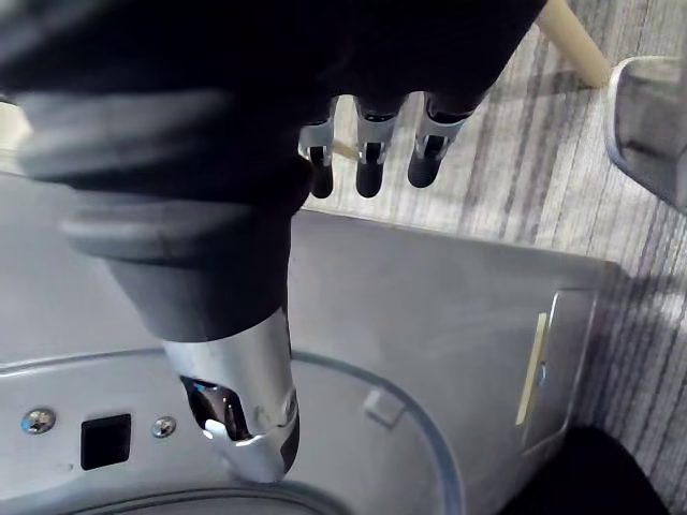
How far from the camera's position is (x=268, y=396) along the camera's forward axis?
7.4 cm

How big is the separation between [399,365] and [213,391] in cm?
13.8

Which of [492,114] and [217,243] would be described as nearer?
[217,243]

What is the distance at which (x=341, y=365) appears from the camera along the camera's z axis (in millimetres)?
169

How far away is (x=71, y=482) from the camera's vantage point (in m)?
0.114

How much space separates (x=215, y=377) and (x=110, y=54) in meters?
0.056

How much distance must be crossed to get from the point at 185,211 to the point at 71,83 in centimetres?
2.0

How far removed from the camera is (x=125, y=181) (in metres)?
0.048

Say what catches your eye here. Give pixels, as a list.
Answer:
- wooden stick (569, 38)

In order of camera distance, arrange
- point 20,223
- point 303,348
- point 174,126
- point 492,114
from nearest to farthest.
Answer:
point 174,126 → point 20,223 → point 303,348 → point 492,114

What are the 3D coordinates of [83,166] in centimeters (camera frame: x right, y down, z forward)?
(-3.6, -1.5, 4.7)

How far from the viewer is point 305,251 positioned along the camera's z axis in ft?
0.509

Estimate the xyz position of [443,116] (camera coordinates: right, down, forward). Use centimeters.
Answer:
(4.2, -6.0, 12.6)

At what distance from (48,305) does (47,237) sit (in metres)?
0.023

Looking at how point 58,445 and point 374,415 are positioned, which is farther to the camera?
point 374,415

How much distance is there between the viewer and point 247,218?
0.055 metres

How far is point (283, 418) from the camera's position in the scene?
79 mm

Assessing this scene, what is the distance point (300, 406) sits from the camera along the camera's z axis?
0.158 m
